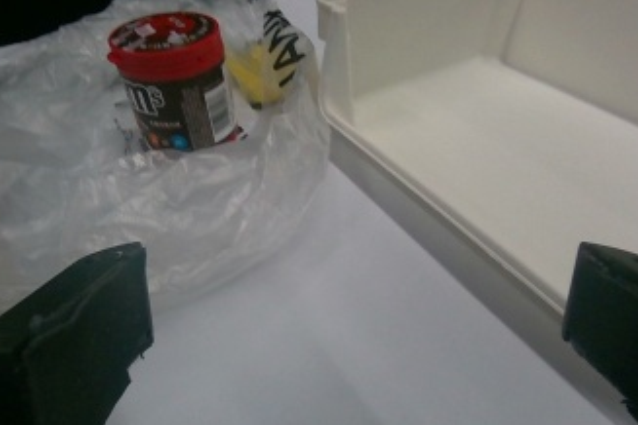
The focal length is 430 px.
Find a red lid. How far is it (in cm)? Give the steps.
Location: (174, 57)
Edges: (109, 53), (222, 40)
Span in pixels = sqrt((222 - 109)**2 + (53 - 40)**2) = 114 px
Physical span ~ 6.2 cm
Distance from the camera = focal length * physical span / span in pixels = 430 * 6.2 / 114 = 23.4 cm
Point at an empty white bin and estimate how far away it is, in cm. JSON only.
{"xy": [529, 164], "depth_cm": 26.8}
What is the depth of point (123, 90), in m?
0.342
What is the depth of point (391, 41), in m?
0.308
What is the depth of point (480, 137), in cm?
28.9
